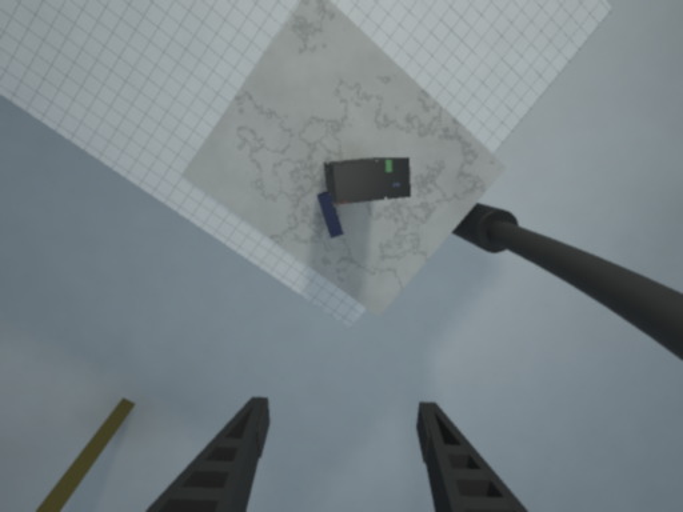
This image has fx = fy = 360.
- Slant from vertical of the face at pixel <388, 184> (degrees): 90 degrees
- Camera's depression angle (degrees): 74 degrees
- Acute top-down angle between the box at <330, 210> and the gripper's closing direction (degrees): 72 degrees
